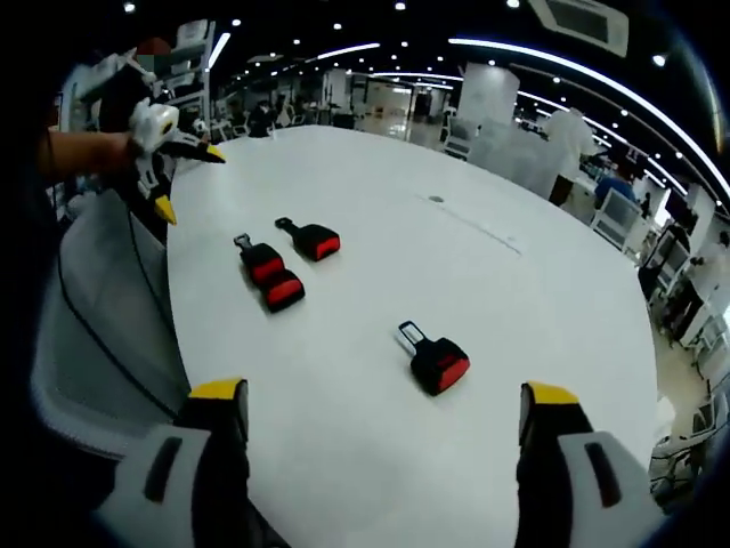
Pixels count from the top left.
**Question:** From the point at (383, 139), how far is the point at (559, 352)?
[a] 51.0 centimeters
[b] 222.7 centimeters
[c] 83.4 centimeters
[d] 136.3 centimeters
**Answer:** d

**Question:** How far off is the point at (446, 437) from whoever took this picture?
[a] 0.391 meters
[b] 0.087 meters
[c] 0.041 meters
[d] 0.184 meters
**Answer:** d

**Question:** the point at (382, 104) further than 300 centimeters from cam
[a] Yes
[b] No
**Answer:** a

